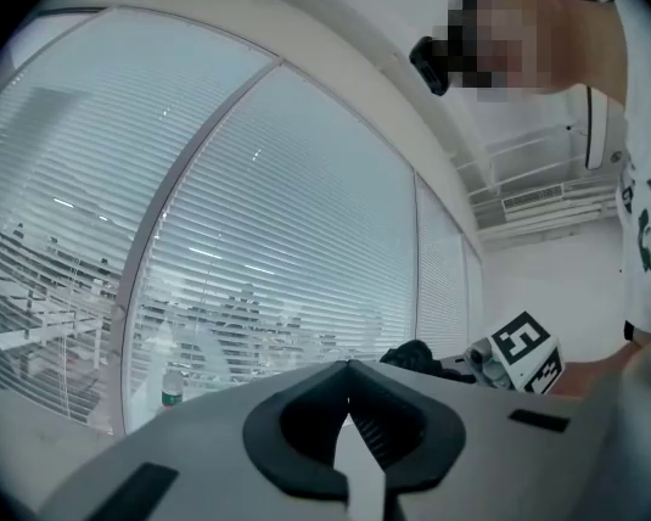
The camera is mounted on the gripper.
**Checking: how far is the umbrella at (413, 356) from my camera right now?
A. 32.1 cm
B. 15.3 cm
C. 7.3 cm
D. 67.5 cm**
B

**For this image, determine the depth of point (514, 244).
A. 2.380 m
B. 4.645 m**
A

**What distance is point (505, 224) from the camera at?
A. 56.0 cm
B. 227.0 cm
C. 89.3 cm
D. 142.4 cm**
B

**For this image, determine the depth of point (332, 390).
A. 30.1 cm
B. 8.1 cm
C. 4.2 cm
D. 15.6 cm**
B

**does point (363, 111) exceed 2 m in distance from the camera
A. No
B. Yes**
A

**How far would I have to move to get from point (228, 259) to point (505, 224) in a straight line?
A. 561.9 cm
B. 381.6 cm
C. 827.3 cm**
B

